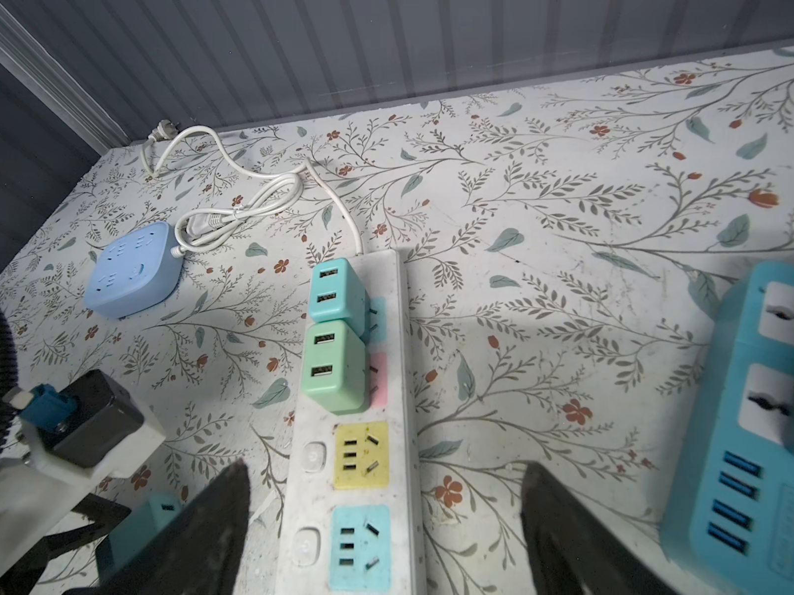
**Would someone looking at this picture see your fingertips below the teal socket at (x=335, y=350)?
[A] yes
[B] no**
[A] yes

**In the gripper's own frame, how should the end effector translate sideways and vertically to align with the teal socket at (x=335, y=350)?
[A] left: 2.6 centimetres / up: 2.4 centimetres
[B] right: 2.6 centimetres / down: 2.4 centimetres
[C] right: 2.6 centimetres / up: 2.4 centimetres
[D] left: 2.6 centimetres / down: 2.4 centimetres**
[D] left: 2.6 centimetres / down: 2.4 centimetres

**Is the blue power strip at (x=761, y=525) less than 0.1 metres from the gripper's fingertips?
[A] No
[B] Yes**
[A] No

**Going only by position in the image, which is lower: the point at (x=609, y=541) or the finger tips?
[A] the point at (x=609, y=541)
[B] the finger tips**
[A] the point at (x=609, y=541)

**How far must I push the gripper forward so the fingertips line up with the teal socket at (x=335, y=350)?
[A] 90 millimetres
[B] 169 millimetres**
[A] 90 millimetres

